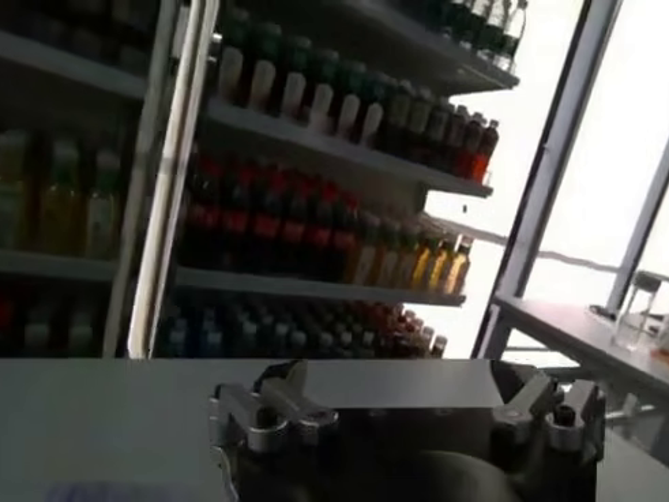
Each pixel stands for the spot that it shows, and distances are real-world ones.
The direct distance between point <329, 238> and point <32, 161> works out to 62.2 cm.
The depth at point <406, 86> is 116.9 cm.
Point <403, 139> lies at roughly 122.0 cm from the camera.
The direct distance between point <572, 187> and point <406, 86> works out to 167.9 cm.
